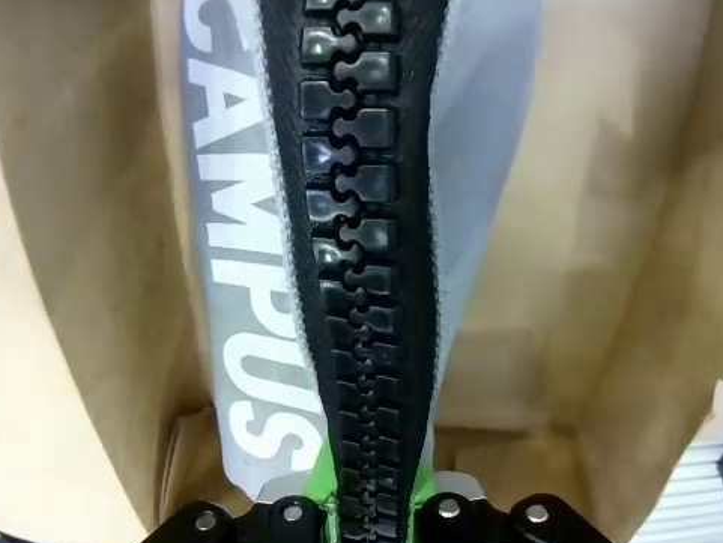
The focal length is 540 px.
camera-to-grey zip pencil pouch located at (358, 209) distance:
0.077 m
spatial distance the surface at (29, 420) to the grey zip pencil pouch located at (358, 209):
0.132 m
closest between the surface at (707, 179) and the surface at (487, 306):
the surface at (707, 179)
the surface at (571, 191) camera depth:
0.183 m
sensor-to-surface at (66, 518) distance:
0.176 m
